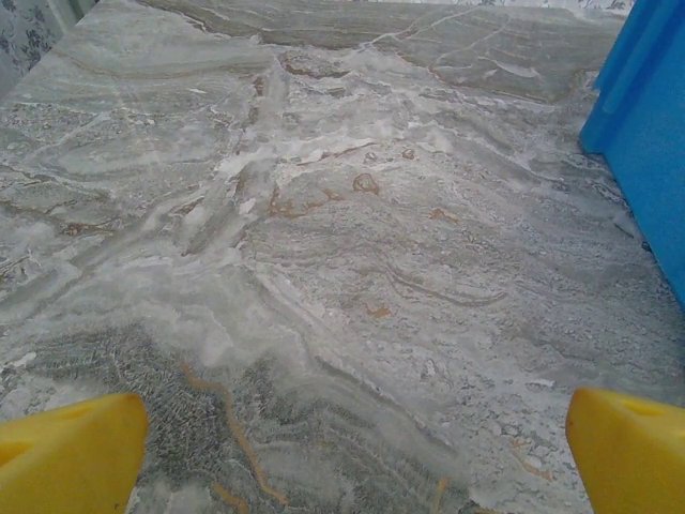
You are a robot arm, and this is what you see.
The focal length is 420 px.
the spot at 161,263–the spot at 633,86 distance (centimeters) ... 22.9
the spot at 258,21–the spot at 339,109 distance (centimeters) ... 13.7
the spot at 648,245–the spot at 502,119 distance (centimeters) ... 10.8
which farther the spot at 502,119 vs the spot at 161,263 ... spot at 502,119
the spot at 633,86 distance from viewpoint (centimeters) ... 19.0
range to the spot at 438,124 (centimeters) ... 24.9
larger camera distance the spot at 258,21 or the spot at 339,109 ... spot at 258,21
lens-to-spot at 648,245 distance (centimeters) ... 19.4
